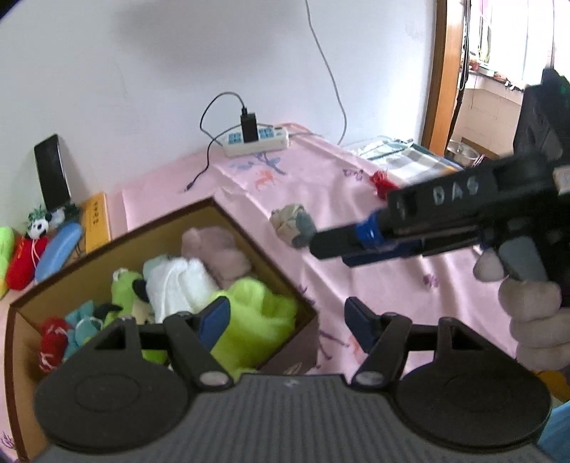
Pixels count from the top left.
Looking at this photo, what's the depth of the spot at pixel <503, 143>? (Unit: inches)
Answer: 71.5 inches
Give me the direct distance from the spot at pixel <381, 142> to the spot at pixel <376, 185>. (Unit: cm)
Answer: 60.4 centimeters
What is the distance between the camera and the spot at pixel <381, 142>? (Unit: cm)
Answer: 97.4 centimeters
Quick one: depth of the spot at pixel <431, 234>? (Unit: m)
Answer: 0.118 meters
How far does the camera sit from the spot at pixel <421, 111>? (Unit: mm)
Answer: 1222 millimeters
